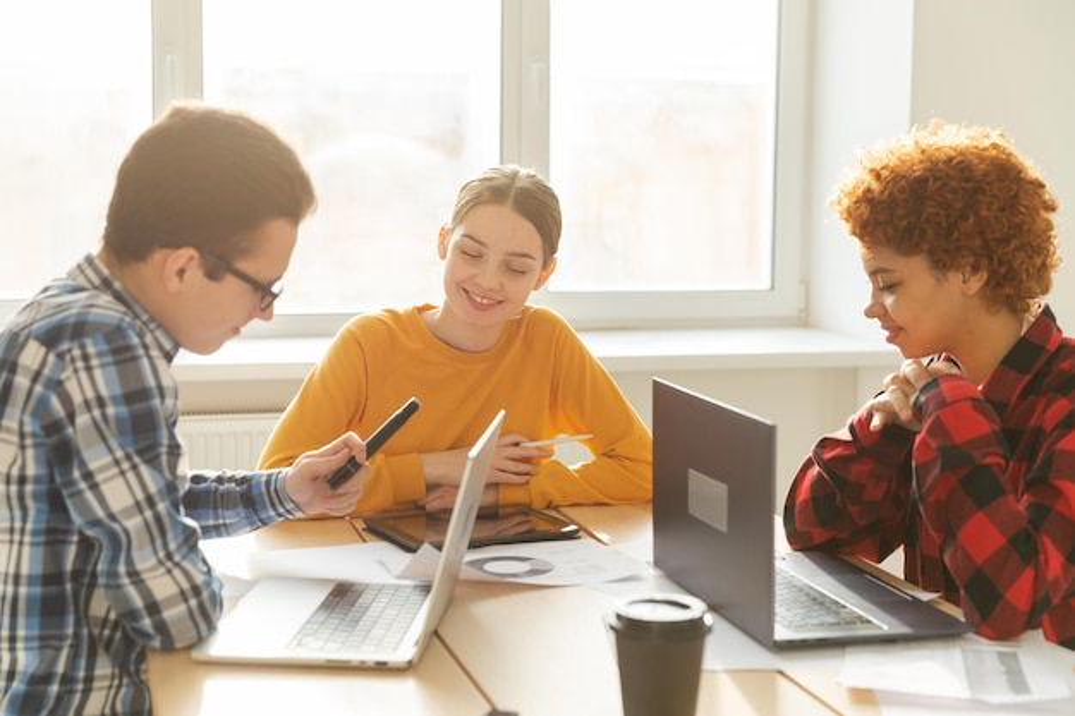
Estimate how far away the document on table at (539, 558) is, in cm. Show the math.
Edges: (399, 567), (648, 567)
Real size ≈ 31.2 cm
Size in the image = 648 − 399 = 249 px
Focal length ≈ 1340 px
Depth = focal length × real size / size in the image = 1340 × 31.2 / 249 = 167.9 cm
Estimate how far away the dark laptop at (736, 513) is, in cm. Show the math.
Edges: (654, 379), (906, 639)
Real size ≈ 39.7 cm
Size in the image = √((906 − 654)² + (639 − 379)²) = 362 px
Depth = focal length × real size / size in the image = 1340 × 39.7 / 362 = 147.0 cm
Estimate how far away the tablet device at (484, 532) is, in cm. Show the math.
Edges: (371, 535), (567, 520)
Real size ≈ 27.4 cm
Size in the image = √((567 − 371)² + (535 − 520)²) = 197 px
Depth = focal length × real size / size in the image = 1340 × 27.4 / 197 = 186.4 cm
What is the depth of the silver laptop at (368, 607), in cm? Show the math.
Edges: (192, 658), (496, 445)
Real size ≈ 38.7 cm
Size in the image = √((496 − 192)² + (658 − 445)²) = 371 px
Depth = focal length × real size / size in the image = 1340 × 38.7 / 371 = 139.8 cm
